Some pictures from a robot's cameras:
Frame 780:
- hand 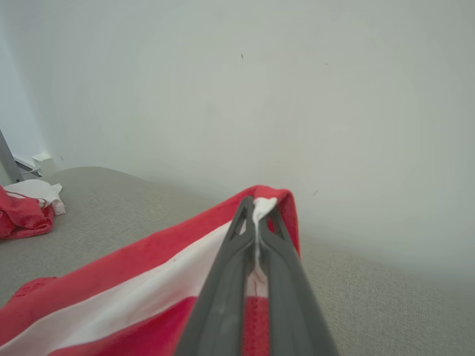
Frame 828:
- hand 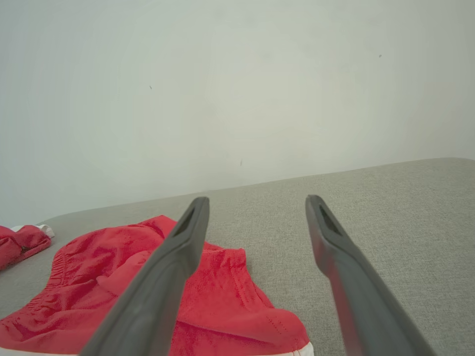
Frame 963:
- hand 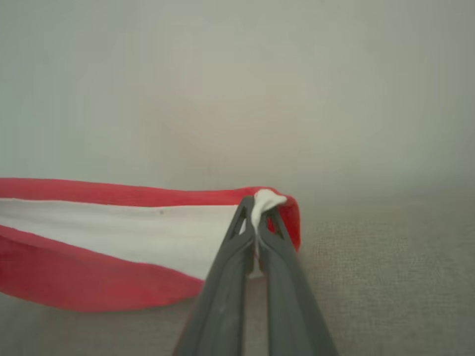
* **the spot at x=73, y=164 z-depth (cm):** 55.0
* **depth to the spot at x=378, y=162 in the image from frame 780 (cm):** 40.9
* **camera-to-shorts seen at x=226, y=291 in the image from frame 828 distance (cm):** 23.5
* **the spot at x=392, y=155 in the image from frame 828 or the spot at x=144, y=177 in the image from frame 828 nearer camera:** spot at x=392, y=155 in the image from frame 828
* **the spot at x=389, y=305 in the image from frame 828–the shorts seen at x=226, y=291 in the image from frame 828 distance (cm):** 20.1
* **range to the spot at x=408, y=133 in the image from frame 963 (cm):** 31.8
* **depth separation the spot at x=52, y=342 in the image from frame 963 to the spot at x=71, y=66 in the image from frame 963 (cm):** 19.8
